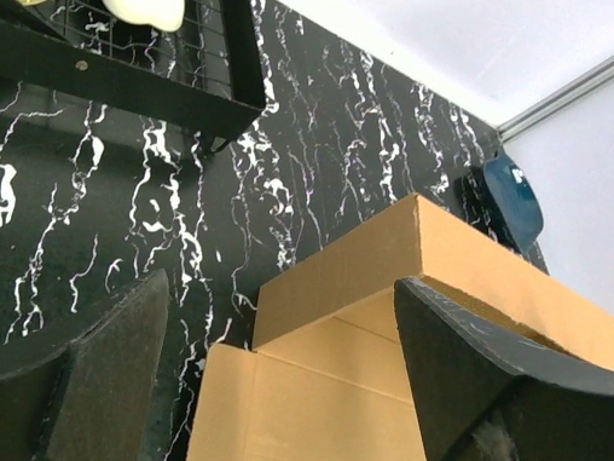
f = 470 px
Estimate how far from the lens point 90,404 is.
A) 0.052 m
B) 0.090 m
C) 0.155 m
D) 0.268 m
B
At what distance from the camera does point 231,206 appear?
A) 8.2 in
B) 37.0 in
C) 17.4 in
C
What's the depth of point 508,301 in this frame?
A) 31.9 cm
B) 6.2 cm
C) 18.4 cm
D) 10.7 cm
A
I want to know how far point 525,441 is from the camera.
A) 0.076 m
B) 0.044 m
A
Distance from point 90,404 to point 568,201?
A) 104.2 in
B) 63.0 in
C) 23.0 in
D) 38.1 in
D
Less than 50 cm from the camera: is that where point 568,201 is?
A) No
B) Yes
A
